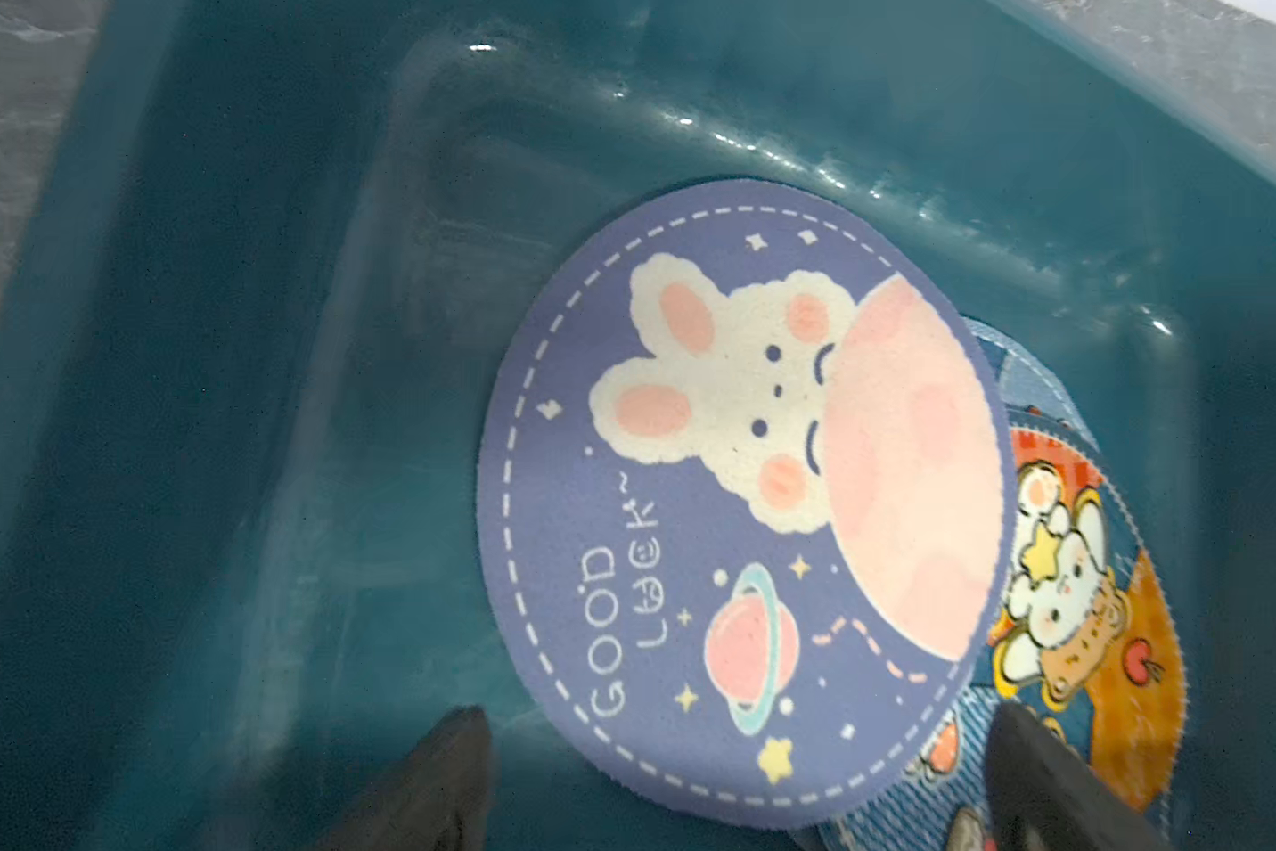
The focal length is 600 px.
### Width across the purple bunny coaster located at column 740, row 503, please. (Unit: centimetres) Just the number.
17.1

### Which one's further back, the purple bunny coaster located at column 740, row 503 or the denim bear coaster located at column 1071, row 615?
denim bear coaster

